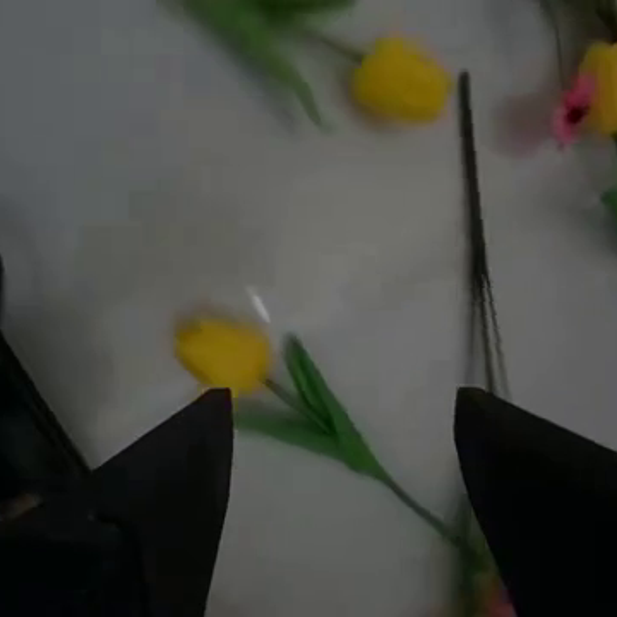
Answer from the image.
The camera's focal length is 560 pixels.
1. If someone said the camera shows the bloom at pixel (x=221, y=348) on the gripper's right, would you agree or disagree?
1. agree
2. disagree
2
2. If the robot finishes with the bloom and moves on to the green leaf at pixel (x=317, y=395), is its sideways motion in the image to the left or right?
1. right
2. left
1
